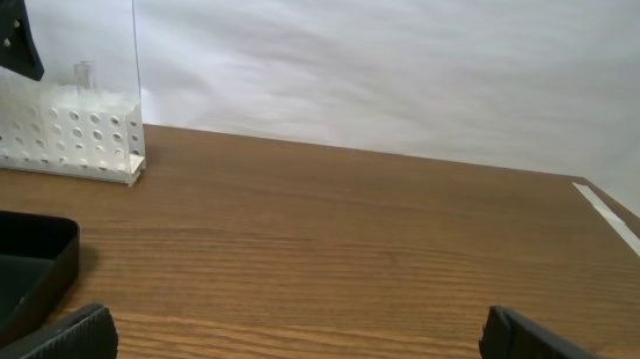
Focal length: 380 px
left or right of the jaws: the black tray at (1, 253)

Left

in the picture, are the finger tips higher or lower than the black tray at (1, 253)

Lower

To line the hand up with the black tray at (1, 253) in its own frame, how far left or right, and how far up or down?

0.261 m left / 0.113 m down

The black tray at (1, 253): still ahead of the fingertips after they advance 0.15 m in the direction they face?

Yes

